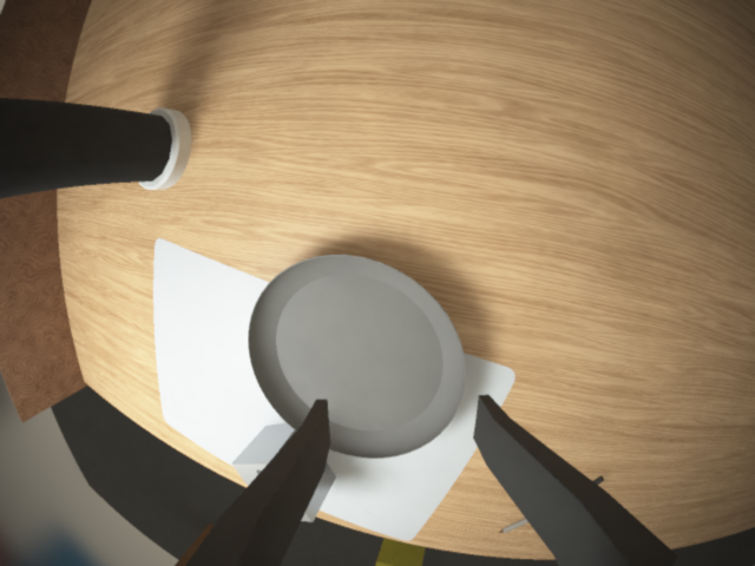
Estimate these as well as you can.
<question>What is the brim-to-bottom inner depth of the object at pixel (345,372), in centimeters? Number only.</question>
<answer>2.1</answer>
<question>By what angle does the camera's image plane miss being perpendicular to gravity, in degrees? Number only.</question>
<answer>20</answer>
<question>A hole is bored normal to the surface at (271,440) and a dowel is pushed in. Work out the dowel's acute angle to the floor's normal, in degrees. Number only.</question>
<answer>90</answer>
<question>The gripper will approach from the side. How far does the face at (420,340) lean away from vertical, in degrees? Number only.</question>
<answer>90</answer>
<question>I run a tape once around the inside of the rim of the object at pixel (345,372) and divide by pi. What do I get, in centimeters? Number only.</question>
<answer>19.2</answer>
